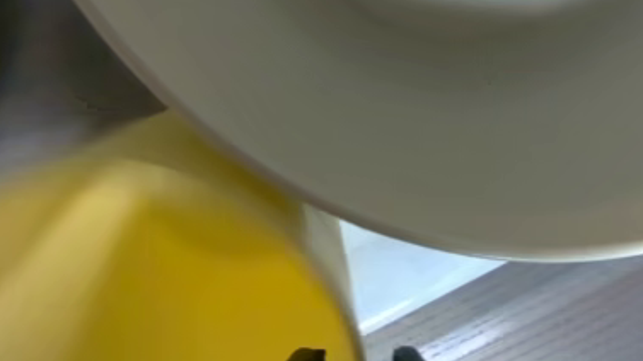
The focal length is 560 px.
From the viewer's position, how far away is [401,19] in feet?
0.470

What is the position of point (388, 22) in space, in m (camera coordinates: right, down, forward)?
(0.017, -0.041, 0.143)

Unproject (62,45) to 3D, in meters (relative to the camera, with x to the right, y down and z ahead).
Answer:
(-0.078, -0.041, 0.169)

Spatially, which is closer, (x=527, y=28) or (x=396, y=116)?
(x=396, y=116)

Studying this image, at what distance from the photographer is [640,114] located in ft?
0.364

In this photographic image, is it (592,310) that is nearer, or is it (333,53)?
(333,53)

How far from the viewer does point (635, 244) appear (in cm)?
8.5

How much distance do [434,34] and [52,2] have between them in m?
0.112

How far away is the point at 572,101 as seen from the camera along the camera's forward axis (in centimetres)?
12.2

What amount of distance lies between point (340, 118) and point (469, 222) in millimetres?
33

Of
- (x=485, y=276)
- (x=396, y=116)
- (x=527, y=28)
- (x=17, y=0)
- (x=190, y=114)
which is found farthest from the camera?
(x=485, y=276)

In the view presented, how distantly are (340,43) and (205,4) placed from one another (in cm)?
4.2

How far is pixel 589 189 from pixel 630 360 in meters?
0.140

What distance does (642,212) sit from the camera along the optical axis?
0.298 ft

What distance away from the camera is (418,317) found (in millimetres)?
194

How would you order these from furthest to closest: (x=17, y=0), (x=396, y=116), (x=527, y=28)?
(x=17, y=0), (x=527, y=28), (x=396, y=116)

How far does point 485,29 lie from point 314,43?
0.048 metres

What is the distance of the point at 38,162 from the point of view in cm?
17.6

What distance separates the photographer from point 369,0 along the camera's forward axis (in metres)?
0.142

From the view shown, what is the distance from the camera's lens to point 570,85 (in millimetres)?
126

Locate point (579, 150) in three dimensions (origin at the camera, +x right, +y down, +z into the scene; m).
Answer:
(0.051, -0.006, 0.107)

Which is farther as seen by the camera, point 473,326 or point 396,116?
point 473,326

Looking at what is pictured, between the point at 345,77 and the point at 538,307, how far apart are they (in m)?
0.123
